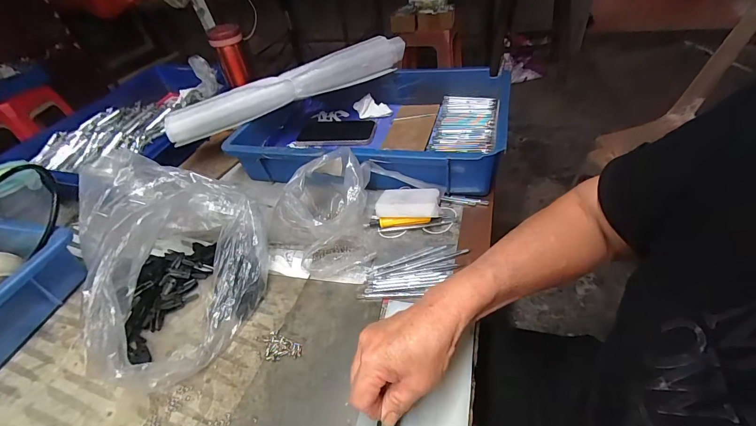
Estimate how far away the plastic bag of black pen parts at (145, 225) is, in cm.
42.3
